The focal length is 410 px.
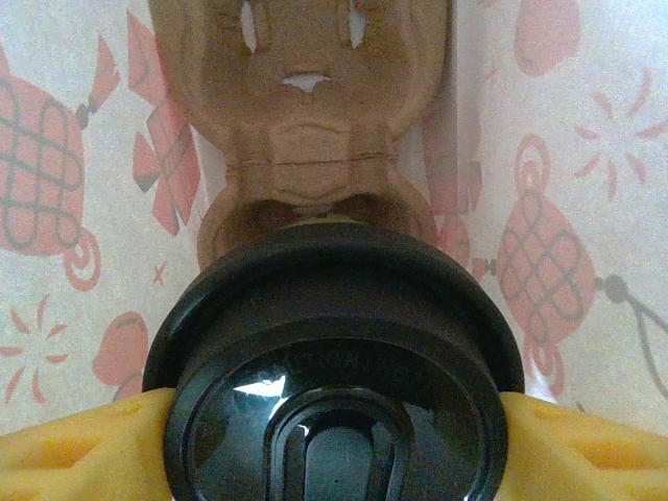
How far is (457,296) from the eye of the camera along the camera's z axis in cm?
8.4

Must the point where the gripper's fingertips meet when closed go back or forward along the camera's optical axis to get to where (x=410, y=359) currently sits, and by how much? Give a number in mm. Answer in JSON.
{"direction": "back", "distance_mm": 20}

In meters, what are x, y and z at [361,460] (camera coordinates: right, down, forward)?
(0.005, 0.038, 0.076)

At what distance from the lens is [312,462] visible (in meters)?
0.076

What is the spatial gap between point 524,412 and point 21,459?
87 millimetres

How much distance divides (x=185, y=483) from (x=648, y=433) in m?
0.085

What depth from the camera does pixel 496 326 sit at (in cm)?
8.6

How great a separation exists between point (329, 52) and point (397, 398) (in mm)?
141

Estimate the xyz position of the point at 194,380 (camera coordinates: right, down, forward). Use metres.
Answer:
(-0.024, 0.022, 0.071)

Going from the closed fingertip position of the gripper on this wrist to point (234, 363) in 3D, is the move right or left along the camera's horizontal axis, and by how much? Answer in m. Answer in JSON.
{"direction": "left", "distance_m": 0.018}

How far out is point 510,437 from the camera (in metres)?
0.080

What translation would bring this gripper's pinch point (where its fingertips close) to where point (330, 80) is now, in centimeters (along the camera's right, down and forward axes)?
(-0.2, -10.6, 7.3)

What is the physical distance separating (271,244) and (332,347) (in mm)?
23

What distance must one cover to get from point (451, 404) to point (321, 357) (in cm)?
2.6

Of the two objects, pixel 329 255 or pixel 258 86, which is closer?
pixel 329 255

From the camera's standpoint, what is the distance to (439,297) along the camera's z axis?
8.4 centimetres

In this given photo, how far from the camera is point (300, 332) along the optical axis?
0.069 meters

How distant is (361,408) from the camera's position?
0.073 metres

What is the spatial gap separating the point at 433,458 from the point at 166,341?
0.058 m

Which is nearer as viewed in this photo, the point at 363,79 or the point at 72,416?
the point at 72,416

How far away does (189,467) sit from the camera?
77 mm

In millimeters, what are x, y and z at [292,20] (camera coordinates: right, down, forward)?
(-16, -93, 162)

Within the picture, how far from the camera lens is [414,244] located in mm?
85

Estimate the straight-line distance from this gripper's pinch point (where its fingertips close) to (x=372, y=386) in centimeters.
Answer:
2.4

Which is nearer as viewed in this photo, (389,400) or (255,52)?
(389,400)
